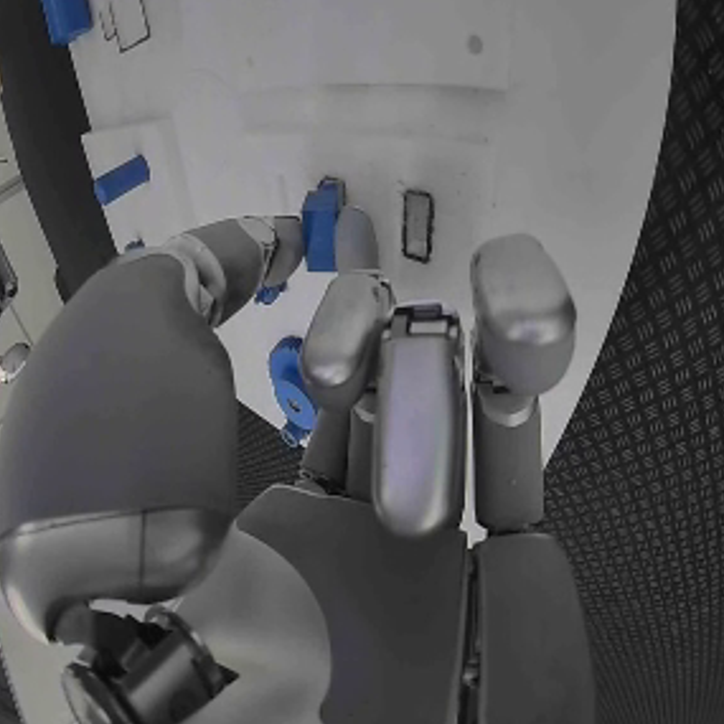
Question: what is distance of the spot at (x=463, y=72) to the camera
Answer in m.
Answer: In this image, the depth of the spot at (x=463, y=72) is roughly 0.085 m.

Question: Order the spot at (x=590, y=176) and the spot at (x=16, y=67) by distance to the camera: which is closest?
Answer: Of the spot at (x=590, y=176) and the spot at (x=16, y=67), the shallower in depth is the spot at (x=590, y=176).

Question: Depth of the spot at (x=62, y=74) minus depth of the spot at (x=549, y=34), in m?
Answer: The spot at (x=62, y=74) is farther from the camera than the spot at (x=549, y=34) by 0.130 m.

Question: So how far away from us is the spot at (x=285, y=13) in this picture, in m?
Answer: The estimated depth of the spot at (x=285, y=13) from the camera is 0.095 m.

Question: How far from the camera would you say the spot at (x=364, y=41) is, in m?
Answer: The spot at (x=364, y=41) sits 0.091 m from the camera.

